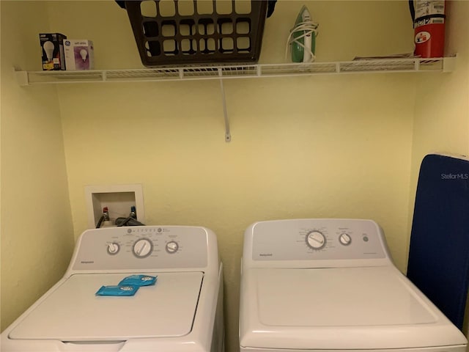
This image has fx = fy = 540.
How far back from the lens is the shelf wire rod at pixel (225, 113)? (Unit: m) A rough figure will do. -> 2.2 m
How big is the wire shelf at pixel (234, 72) along its longest side? (Unit: m) A rough figure will do. -> 1.7 m
So how far away from us is the wire shelf at pixel (234, 72) in this picture? (Unit: m) A rough figure will do. -> 2.1 m
how far the shelf wire rod at pixel (225, 113) from the wire shelf at pixel (234, 72)
(Unit: m) A rough figure will do. -> 0.2 m
